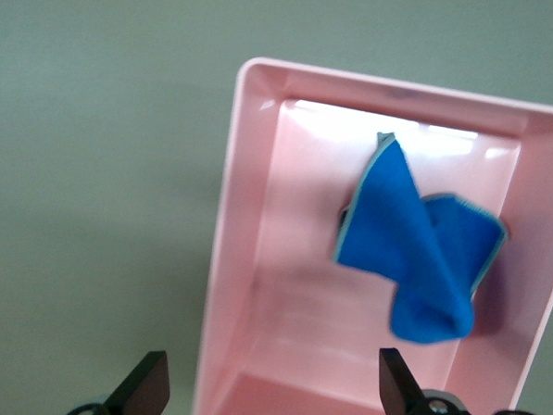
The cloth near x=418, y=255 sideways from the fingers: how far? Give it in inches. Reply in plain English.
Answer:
That's 4.3 inches right.
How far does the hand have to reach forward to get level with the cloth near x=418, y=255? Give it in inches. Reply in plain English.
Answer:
About 5.0 inches.
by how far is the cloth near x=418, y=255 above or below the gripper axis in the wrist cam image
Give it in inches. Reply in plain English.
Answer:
A correction of 0.8 inches up.
